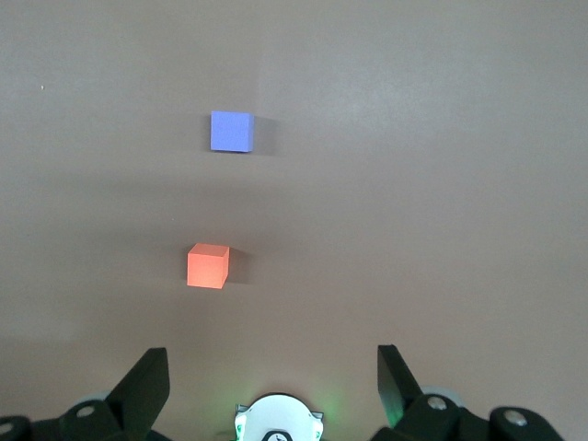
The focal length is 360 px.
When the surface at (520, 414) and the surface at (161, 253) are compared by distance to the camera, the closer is the surface at (520, 414).
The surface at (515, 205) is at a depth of 63.4 centimetres.
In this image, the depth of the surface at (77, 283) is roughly 70.2 centimetres.
